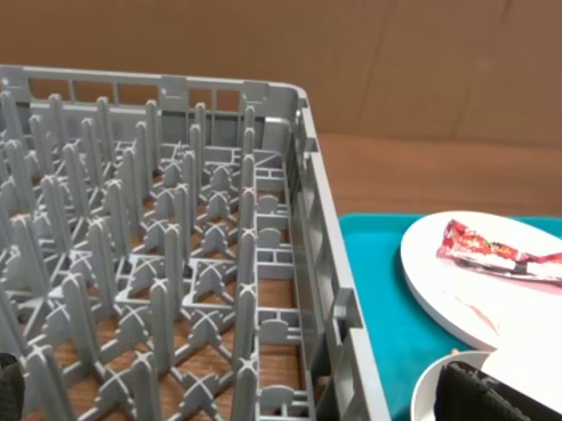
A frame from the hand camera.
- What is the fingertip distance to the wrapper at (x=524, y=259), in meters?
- 0.416 meters
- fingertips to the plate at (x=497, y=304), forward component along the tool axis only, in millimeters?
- 236 millimeters
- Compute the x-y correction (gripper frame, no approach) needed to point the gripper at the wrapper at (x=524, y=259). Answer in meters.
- right 0.276 meters, down 0.135 meters
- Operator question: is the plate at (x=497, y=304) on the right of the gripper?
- yes
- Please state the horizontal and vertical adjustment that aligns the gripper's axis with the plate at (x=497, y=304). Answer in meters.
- right 0.232 meters, down 0.154 meters
